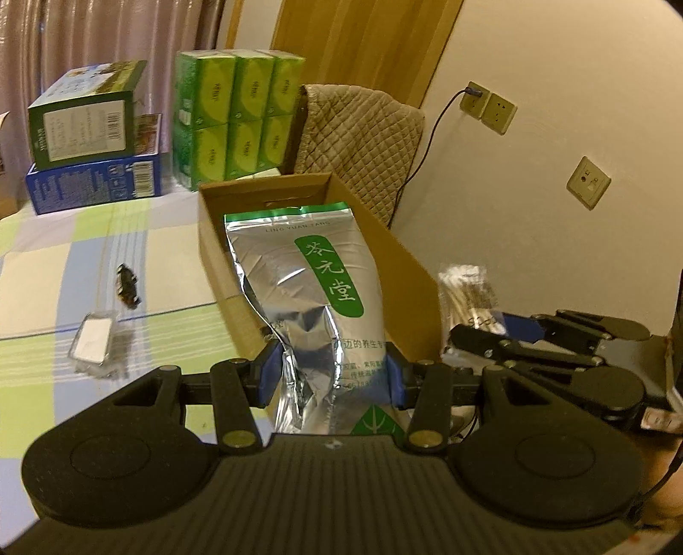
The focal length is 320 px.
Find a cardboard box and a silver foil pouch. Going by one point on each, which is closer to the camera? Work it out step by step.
Cardboard box: pixel (81, 120), depth ≈ 35.4 cm
Silver foil pouch: pixel (304, 264), depth ≈ 15.3 cm
Compare the depths: 15.3 < 35.4
Closer to the camera: silver foil pouch
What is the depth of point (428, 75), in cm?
80.3
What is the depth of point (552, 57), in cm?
48.8
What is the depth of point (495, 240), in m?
0.772
